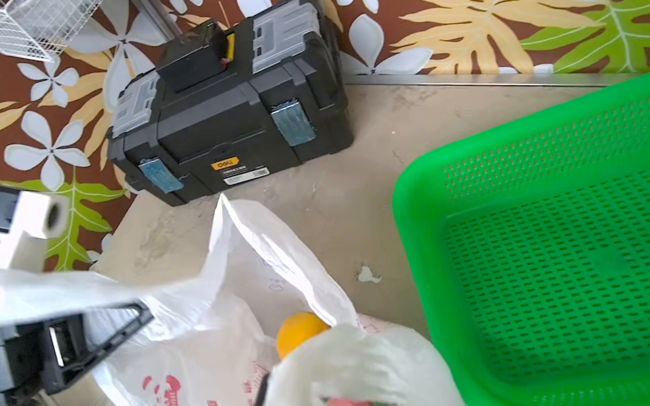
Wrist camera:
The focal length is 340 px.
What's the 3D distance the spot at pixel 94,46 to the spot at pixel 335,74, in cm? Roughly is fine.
Measured in 3D, the distance from the spot at pixel 94,46 to the spot at pixel 335,74 is 53 cm.

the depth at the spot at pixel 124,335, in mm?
The depth of the spot at pixel 124,335 is 239 mm.

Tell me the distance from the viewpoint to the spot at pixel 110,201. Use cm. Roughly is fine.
The distance between the lens and the spot at pixel 110,201 is 73 cm.

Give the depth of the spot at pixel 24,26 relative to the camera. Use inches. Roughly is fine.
From the lens, the spot at pixel 24,26 is about 16 in away.

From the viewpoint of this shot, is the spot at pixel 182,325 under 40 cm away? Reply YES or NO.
YES

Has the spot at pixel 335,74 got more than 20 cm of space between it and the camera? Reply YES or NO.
YES

